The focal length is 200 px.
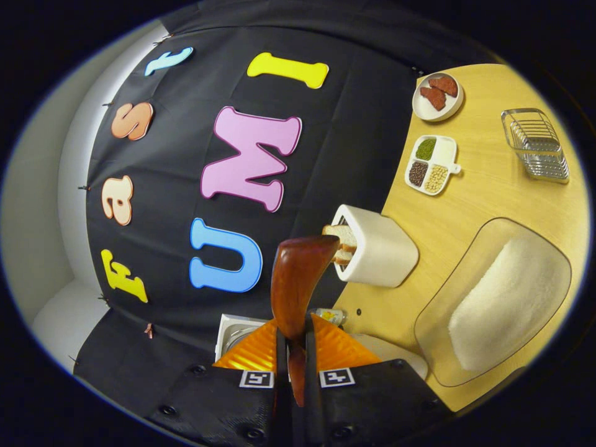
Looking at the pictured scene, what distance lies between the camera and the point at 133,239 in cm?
67.5

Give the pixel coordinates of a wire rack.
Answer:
[537,146]

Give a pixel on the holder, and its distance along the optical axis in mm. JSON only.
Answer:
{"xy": [383, 253], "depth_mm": 357}

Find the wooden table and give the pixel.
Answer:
(478, 198)

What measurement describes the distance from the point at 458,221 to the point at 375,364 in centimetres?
37.0

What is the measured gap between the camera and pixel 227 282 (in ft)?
2.408

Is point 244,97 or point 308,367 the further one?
point 244,97

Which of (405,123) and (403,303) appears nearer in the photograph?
(403,303)

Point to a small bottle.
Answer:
(329, 316)

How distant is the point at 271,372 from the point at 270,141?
2.128 ft

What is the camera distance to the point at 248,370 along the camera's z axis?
2.36 inches

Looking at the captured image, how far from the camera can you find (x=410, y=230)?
445 millimetres

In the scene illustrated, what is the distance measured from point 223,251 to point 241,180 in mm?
318

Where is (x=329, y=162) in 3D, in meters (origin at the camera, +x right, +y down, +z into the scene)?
(0.104, -0.228, 0.619)

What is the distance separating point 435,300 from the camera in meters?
0.296

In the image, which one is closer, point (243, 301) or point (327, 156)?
point (327, 156)

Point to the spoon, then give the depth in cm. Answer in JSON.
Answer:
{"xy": [298, 273], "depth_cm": 8.8}

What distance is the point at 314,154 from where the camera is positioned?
2.000ft

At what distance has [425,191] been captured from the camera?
394 mm

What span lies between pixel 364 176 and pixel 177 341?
3.914ft

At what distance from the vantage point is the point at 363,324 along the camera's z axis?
513 millimetres

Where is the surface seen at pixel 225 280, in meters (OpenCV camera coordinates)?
(-0.293, 0.259, 0.733)
